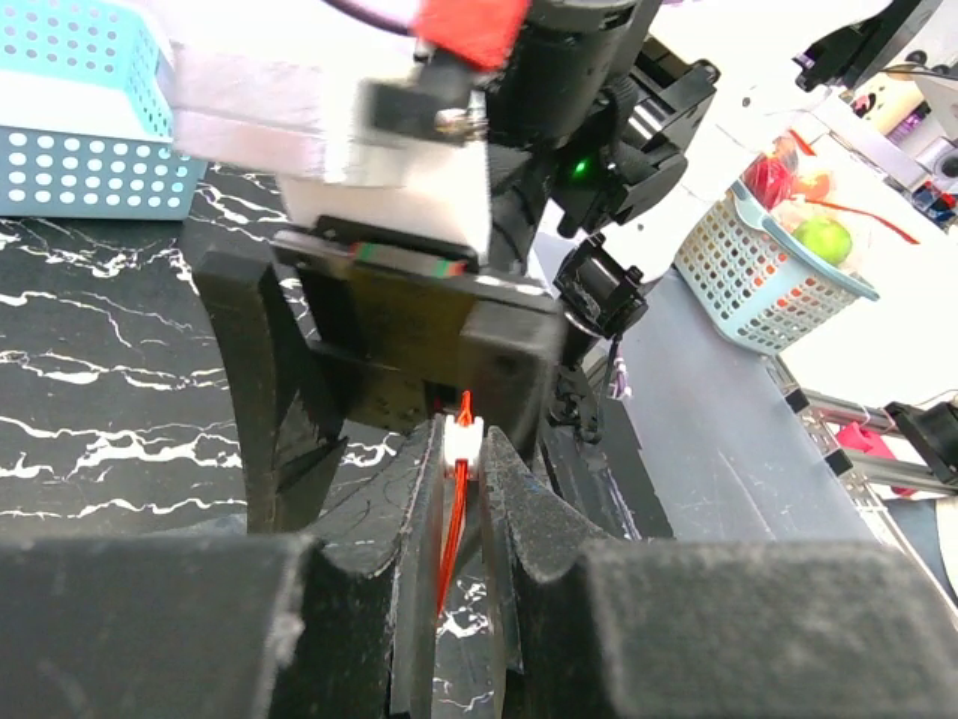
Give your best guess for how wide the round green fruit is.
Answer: Side to side, the width of the round green fruit is about 5.3 centimeters.
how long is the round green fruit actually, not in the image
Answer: The overall length of the round green fruit works out to 7.5 centimeters.
